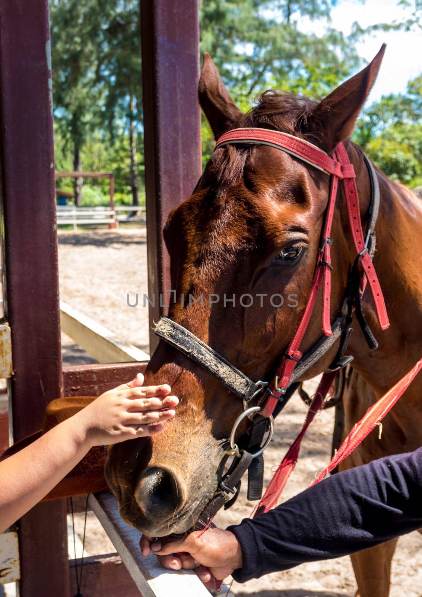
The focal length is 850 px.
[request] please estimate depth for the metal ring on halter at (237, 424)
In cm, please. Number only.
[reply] 109.9
